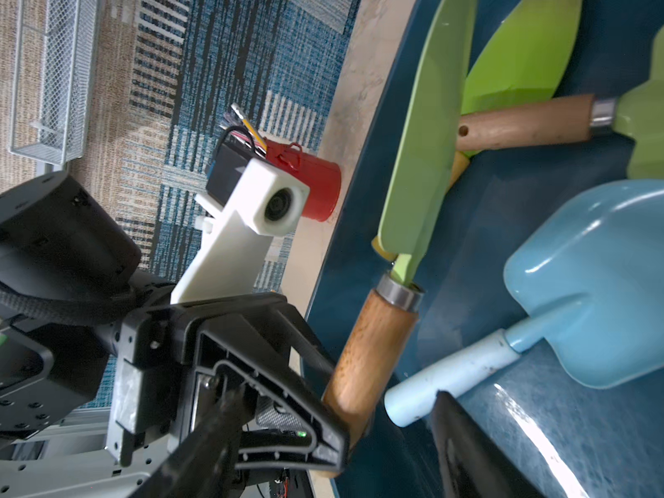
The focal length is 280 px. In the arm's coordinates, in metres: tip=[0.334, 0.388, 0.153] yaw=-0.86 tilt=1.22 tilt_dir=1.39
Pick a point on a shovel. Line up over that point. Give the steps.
Shovel: pixel (623, 277)
Going straight down, the gripper lands at: (545, 390)
Gap right in the image ≈ 0.049 m
Gap up in the image ≈ 0.050 m
Image right, in the arm's axes = (cos(yaw), sin(yaw)) = (cos(-0.86), sin(-0.86)) = (0.652, -0.758)
Image up, in the arm's axes = (-sin(yaw), cos(yaw)) = (0.758, 0.652)
Move = gap right × image right + gap up × image up = 0.049 × (0.652, -0.758) + 0.050 × (0.758, 0.652) = (0.070, -0.005) m
Goal = tip + move = (0.334, 0.388) + (0.070, -0.005) = (0.404, 0.383) m
Length of the move = √(0.070² + (-0.005)²) = 0.070 m
Lined up to begin with (within 0.02 m)? 0.070 ≥ 0.02, so no
